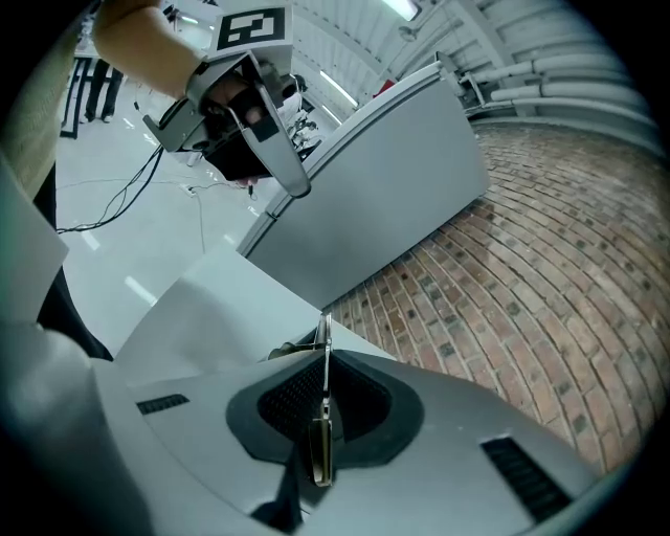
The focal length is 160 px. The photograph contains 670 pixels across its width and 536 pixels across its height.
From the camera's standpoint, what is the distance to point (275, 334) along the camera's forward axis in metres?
0.229

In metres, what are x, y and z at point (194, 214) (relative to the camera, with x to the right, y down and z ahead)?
(-1.413, -0.579, 1.266)

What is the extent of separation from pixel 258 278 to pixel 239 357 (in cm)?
13.9

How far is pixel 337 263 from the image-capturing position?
2.307ft

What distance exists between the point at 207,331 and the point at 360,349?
33.6cm

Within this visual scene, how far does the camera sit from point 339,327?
36.7 cm

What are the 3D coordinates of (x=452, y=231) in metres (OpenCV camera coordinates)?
(0.553, -0.178, 0.616)

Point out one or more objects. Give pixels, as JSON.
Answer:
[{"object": "metal clip", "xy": [322, 414]}]

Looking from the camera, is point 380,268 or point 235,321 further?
point 380,268

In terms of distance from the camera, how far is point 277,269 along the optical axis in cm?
71.2

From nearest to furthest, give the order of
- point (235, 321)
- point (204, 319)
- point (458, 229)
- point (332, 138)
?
1. point (204, 319)
2. point (235, 321)
3. point (332, 138)
4. point (458, 229)

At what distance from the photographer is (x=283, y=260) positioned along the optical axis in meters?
0.683

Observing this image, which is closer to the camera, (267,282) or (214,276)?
(214,276)

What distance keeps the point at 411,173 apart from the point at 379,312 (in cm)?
57.4

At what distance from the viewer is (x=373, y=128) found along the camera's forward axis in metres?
0.392

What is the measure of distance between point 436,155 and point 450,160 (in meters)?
0.070

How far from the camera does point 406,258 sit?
74.6cm

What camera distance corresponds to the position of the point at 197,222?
1.251m
